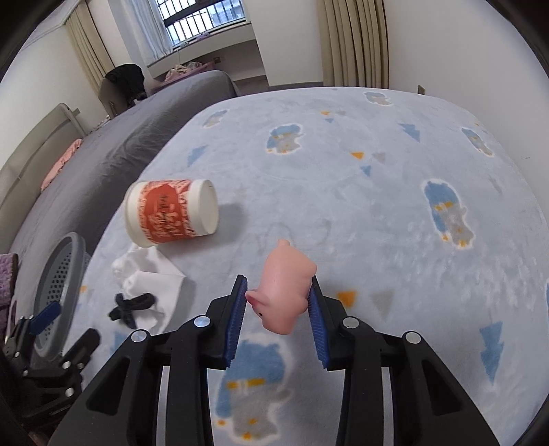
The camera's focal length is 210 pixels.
[INFO] the pink toy pig at (285, 292) observed depth: 10.1 cm
[INFO] point (329, 328) observed depth: 7.3 cm
[INFO] point (361, 265) depth: 15.6 cm
[INFO] point (249, 249) distance from lens: 18.7 cm
